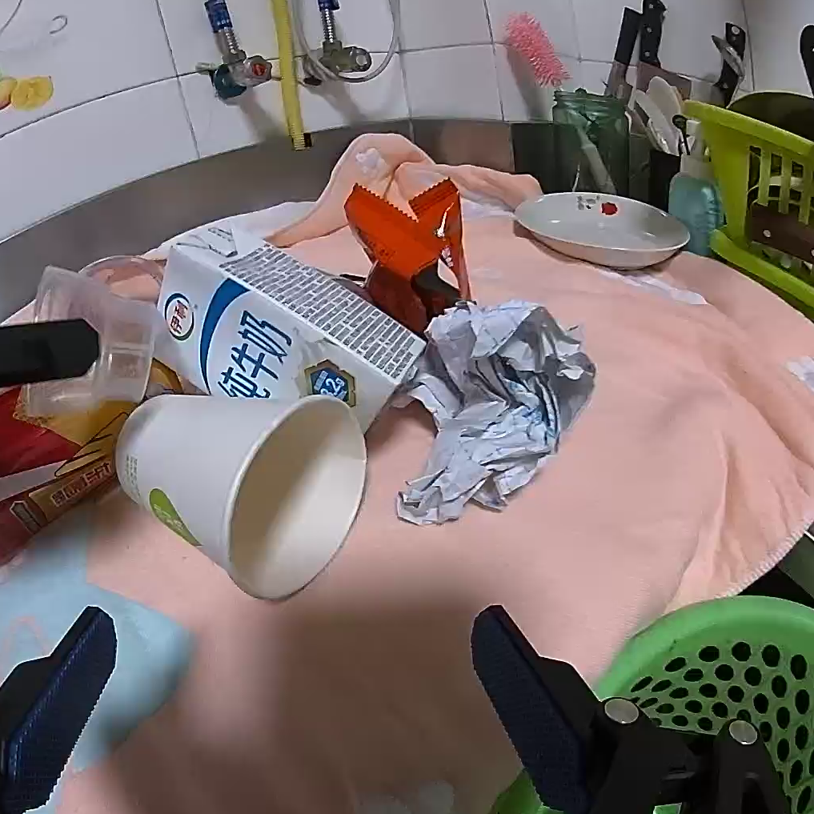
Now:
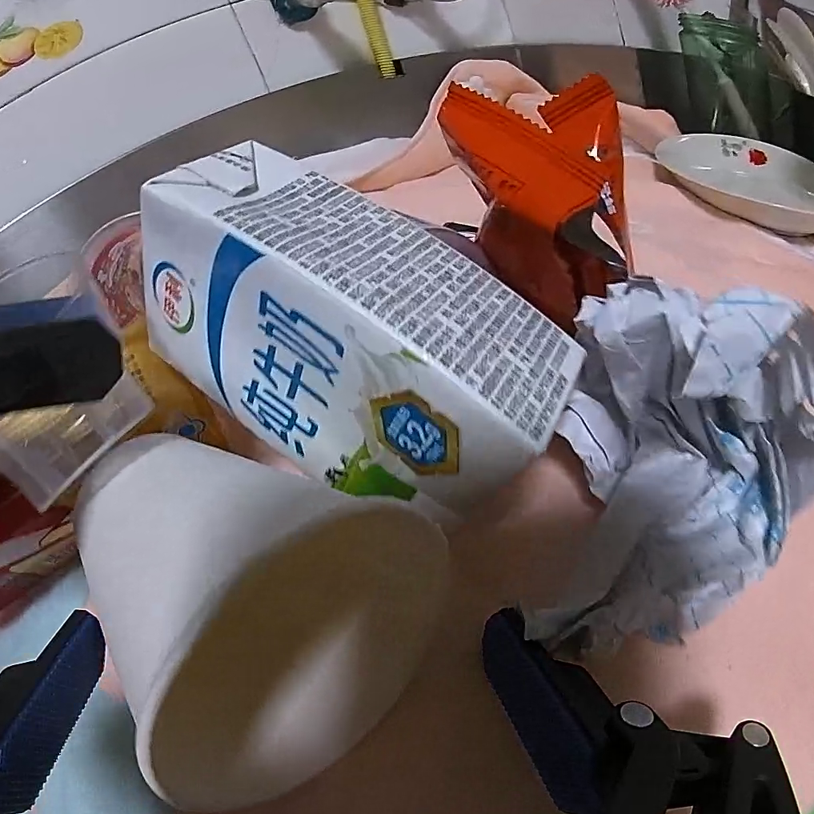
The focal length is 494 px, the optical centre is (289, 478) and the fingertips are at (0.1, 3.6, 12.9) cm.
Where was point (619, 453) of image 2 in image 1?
[455, 409]
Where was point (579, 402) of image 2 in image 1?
[428, 380]
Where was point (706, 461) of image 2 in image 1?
[505, 402]
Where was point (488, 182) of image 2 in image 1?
[373, 250]
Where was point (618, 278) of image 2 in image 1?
[452, 305]
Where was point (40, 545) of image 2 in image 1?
[56, 475]
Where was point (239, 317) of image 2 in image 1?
[226, 327]
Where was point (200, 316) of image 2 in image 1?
[197, 328]
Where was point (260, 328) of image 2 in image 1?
[239, 333]
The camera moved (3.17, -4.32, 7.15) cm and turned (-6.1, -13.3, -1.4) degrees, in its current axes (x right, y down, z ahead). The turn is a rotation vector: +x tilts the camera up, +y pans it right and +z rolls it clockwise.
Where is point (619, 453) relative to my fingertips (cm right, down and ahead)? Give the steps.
Same point in image 1: (455, 409)
Lens distortion: large, but it mostly cancels out here
With the camera's turn undone = (455, 409) rotated by (6.1, 13.3, 1.4) degrees = (605, 349)
Shift in y = 349 − 453 = -104 px
Pixels from centre = 349 − 478 = -129 px
Depth = (focal length × move down − pixels from centre × move ahead) / shift = (494 × (-4.32) − (-129) × 7.15) / (-104) = (-2134.08 − (-922.35)) / (-104) = -1211.73 / (-104) = 11.7 cm
Right of the camera ≈ 9.3 cm
Down from the camera ≈ -0.7 cm
From the fingertips = (right, down, depth) − fingertips = (9.3, -0.7, 11.7) − (0.1, 3.6, 12.9) = (9.2, -4.3, -1.2) cm
Is that point where the fingertips would close? no
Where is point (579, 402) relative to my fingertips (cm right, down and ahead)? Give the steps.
Same point in image 1: (428, 380)
Lens distortion: large, but it mostly cancels out here
With the camera's turn undone = (428, 380) rotated by (6.1, 13.3, 1.4) degrees = (573, 316)
Shift in y = 316 − 402 = -86 px
Pixels from centre = 316 − 478 = -162 px
Depth = (focal length × move down − pixels from centre × move ahead) / shift = (494 × (-4.32) − (-162) × 7.15) / (-86) = (-2134.08 − (-1158.3)) / (-86) = -975.78 / (-86) = 11.3 cm
Right of the camera ≈ 7.6 cm
Down from the camera ≈ -2.0 cm
From the fingertips = (right, down, depth) − fingertips = (7.6, -2.0, 11.3) − (0.1, 3.6, 12.9) = (7.5, -5.6, -1.6) cm
Is that point where the fingertips would close? no
